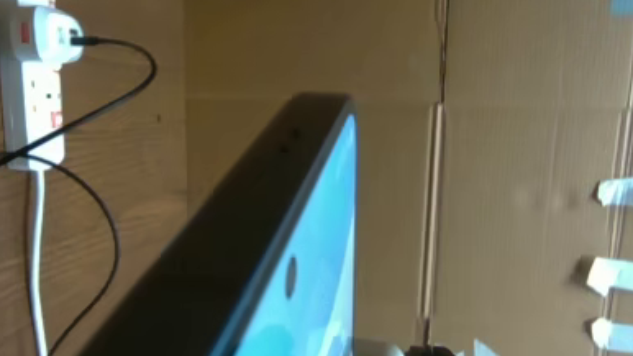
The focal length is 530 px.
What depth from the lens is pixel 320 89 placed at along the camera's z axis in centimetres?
91.3

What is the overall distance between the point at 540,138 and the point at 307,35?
0.424 meters

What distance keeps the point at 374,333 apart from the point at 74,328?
53.3cm

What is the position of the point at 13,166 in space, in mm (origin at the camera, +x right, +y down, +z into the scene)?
(-287, -11, 505)

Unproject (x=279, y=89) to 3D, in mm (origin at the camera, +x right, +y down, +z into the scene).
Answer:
(-63, -152, 922)

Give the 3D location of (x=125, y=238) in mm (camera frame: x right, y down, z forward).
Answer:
(-263, 84, 735)

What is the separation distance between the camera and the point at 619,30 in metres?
0.838

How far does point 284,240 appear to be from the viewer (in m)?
0.068

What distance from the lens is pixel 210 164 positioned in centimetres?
95.9

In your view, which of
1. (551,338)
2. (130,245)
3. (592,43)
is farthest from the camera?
(551,338)

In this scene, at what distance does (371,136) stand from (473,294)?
0.331m

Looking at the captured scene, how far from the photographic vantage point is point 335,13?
2.921 ft

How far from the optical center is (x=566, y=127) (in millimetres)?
872

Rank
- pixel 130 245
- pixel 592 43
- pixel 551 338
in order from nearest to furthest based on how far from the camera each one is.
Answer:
1. pixel 130 245
2. pixel 592 43
3. pixel 551 338

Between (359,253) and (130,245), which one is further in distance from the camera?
(359,253)

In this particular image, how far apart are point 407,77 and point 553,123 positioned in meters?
0.251

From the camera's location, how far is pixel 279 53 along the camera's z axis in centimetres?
91.3

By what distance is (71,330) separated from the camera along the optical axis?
61.1 centimetres

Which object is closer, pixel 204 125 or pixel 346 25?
pixel 346 25

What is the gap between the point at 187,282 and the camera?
0.197ft

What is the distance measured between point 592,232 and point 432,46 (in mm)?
415

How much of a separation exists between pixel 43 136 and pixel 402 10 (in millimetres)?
592

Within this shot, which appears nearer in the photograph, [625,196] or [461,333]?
[625,196]
